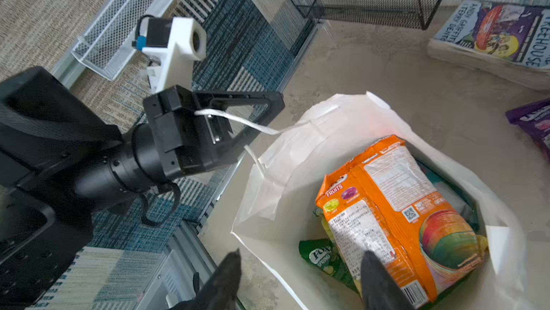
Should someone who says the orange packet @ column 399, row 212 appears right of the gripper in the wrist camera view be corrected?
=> No
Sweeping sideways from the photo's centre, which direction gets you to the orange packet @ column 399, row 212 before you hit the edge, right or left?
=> Right
